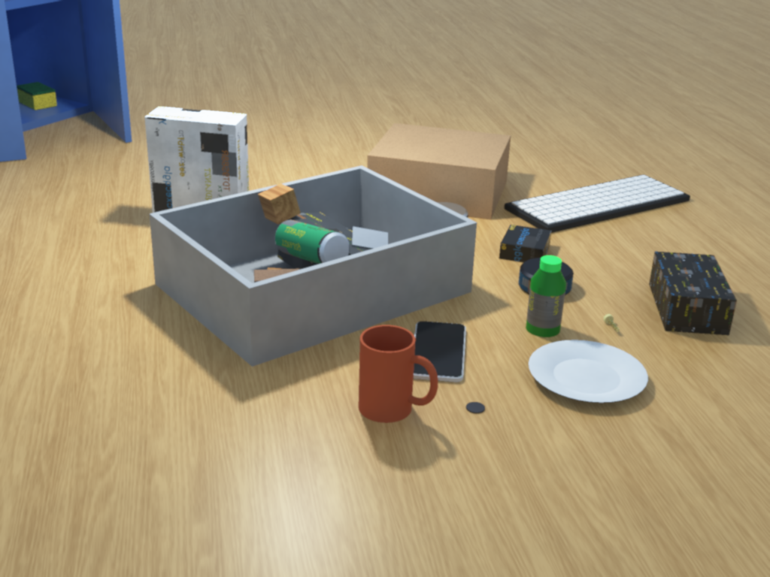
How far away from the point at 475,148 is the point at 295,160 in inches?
16.31

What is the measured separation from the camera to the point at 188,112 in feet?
5.556

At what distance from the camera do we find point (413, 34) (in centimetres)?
318.7

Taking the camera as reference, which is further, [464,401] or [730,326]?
[730,326]

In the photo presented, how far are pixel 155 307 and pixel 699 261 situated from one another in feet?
2.777

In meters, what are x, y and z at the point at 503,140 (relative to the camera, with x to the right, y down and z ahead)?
(0.232, -0.290, 1.931)

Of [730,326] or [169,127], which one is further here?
[169,127]

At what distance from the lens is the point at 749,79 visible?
2808mm

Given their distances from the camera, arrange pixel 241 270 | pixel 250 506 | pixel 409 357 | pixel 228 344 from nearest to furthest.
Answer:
pixel 250 506 < pixel 409 357 < pixel 228 344 < pixel 241 270

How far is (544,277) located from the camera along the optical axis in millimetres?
1408

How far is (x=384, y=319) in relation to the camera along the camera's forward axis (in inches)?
57.71

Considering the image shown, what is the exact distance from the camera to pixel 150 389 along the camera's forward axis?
1.284m

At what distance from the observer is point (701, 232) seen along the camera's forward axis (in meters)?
1.806

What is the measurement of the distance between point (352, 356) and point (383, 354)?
7.54 inches

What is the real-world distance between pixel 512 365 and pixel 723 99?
1560mm

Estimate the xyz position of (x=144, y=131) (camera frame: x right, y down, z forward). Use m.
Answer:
(-0.542, -0.354, 2.220)

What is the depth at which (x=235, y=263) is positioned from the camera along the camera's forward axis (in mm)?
1620
